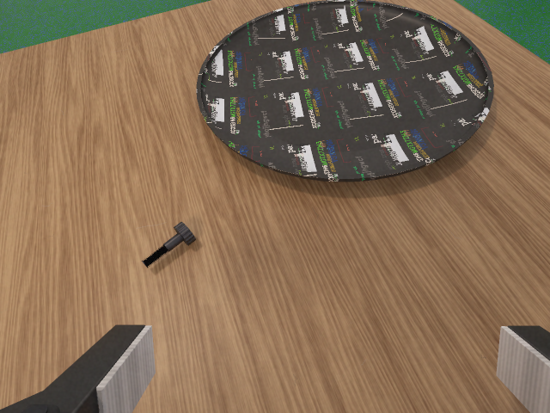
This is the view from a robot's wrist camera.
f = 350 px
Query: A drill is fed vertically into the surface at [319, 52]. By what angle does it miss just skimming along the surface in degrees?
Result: 90 deg
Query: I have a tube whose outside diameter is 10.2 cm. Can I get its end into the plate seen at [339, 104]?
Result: yes
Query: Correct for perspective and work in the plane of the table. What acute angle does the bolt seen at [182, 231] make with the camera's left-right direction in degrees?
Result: 43 deg
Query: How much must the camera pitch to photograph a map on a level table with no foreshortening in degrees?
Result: 35 deg
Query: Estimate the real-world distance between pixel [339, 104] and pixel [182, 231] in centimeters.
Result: 15.8 cm
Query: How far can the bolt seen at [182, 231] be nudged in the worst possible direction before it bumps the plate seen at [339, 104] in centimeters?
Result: 6.0 cm
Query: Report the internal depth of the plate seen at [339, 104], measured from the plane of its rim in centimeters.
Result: 1.4 cm
